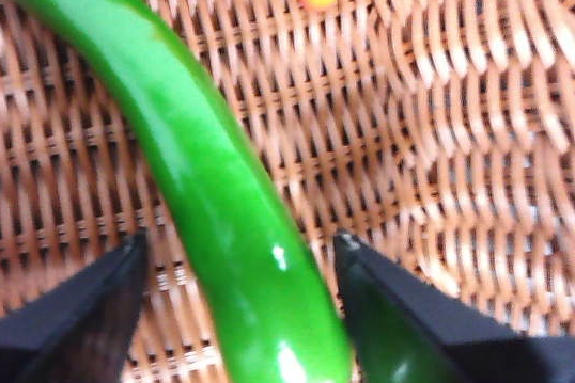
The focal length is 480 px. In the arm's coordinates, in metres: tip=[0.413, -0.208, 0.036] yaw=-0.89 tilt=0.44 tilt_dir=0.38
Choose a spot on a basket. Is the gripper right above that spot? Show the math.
Basket: pixel (448, 106)
Where the gripper would land: (240, 246)
Gap right in the picture ≈ 0.058 m
Gap up in the picture ≈ 0.038 m
Picture right, in the arm's axes = (cos(yaw), sin(yaw)) = (cos(-0.89), sin(-0.89)) = (0.629, -0.777)
Picture up, in the arm's axes = (-sin(yaw), cos(yaw)) = (0.777, 0.629)
Move = gap right × picture right + gap up × picture up = 0.058 × (0.629, -0.777) + 0.038 × (0.777, 0.629) = (0.066, -0.021) m
New position = tip + move = (0.413, -0.208) + (0.066, -0.021) = (0.479, -0.229) m
Length of the move = √(0.066² + (-0.021)²) = 0.069 m
Lined up (within 0.02 m)? 0.069 ≥ 0.02, so no
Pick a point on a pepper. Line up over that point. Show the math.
Pepper: pixel (200, 171)
Where the gripper would land: (240, 246)
Gap right in the picture ≈ -0.012 m
Gap up in the picture ≈ 0.020 m
Picture right, in the arm's axes = (cos(yaw), sin(yaw)) = (cos(-0.89), sin(-0.89)) = (0.629, -0.777)
Picture up, in the arm's axes = (-sin(yaw), cos(yaw)) = (0.777, 0.629)
Move = gap right × picture right + gap up × picture up = -0.012 × (0.629, -0.777) + 0.020 × (0.777, 0.629) = (0.008, 0.022) m
New position = tip + move = (0.413, -0.208) + (0.008, 0.022) = (0.421, -0.186) m
Length of the move = √(0.008² + 0.022²) = 0.023 m
Lined up already (within 0.02 m)? 0.023 ≥ 0.02, so no
